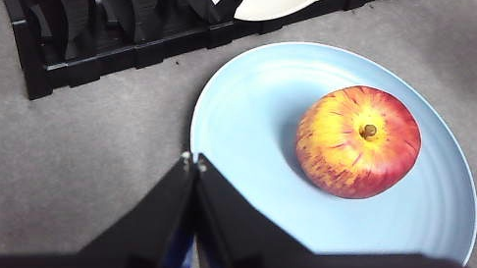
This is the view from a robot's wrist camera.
> Which vertical line of a 3x3 composition grid lies farther from the apple: left or right?
Left.
> Does hugging the right side of the frame give more or less clearance from the apple than hugging the left side?
Less.
